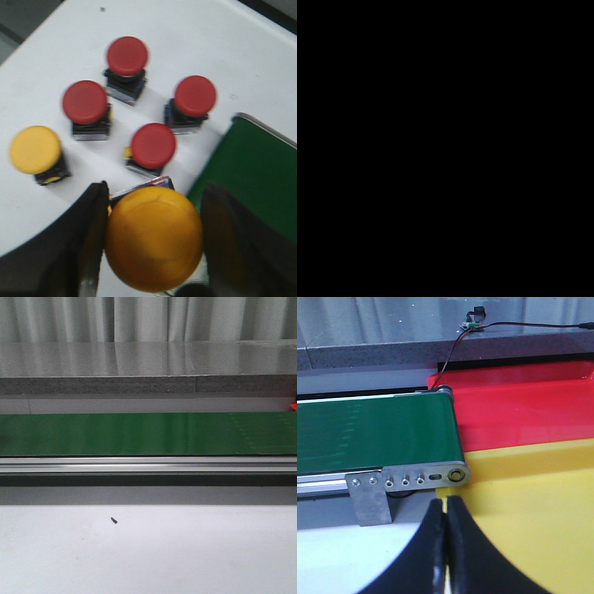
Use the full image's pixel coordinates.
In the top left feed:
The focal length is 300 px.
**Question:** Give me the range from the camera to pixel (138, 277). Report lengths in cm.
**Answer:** 11.0 centimetres

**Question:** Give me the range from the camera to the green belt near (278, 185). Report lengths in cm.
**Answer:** 24.8 centimetres

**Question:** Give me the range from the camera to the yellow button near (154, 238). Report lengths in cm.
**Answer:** 11.1 centimetres

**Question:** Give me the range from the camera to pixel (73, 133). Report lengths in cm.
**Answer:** 28.9 centimetres

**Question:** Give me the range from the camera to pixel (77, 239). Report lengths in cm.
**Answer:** 8.2 centimetres

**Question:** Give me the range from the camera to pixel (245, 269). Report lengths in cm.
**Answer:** 8.0 centimetres

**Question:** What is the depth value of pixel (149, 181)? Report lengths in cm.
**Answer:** 30.8 centimetres

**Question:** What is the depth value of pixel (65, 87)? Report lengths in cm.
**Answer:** 33.0 centimetres

